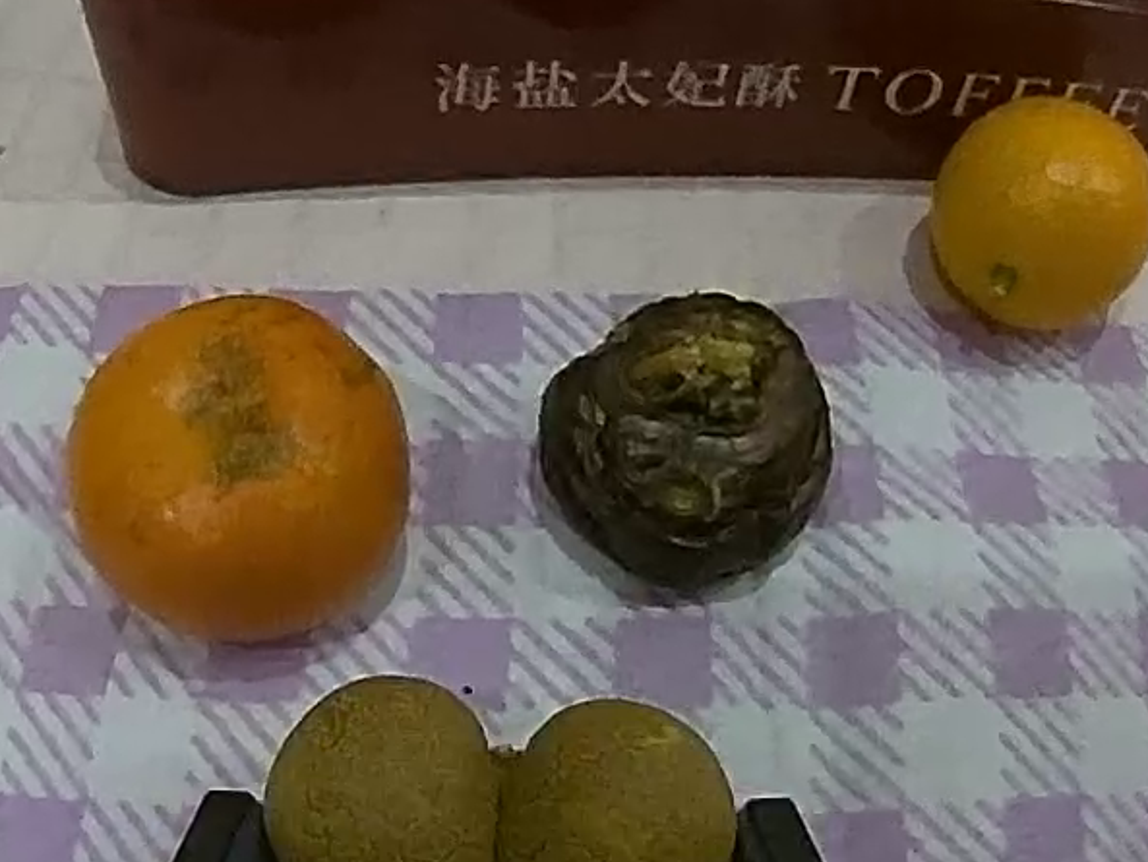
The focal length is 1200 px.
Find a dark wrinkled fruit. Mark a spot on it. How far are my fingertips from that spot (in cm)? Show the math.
Where the fingertips would meet: at (495, 829), depth ≈ 13.1 cm
Dark wrinkled fruit: at (686, 438), depth ≈ 14.1 cm
Ahead = object depth − fingertip depth = 14.1 − 13.1 = 1.0 cm
Right of the fingertips ≈ 2.3 cm
Down from the fingertips ≈ -4.4 cm
Straight-line distance = √(ahead² + right² + down²) = √(1.0² + 2.3² + (-4.4)²) = 5.1 cm
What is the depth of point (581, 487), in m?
0.15
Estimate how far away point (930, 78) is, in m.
0.17
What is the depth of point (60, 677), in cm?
14.6
